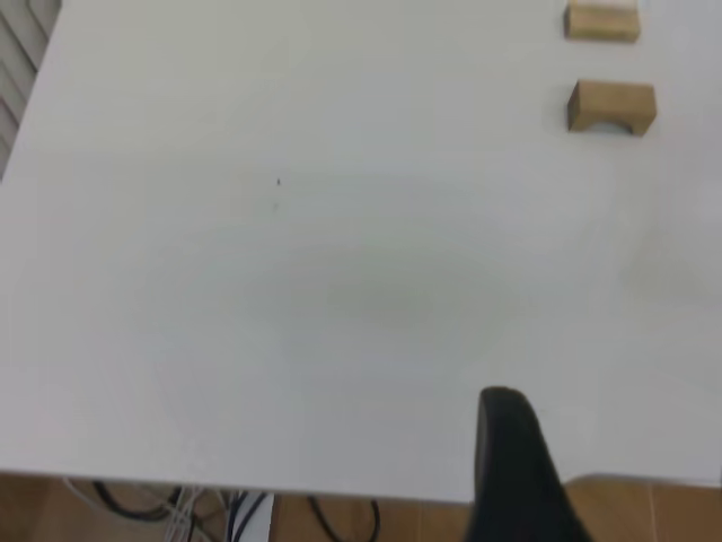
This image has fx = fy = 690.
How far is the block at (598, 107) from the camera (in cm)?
52.5
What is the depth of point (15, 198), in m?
0.545
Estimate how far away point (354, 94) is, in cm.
59.4
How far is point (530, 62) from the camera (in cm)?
61.0
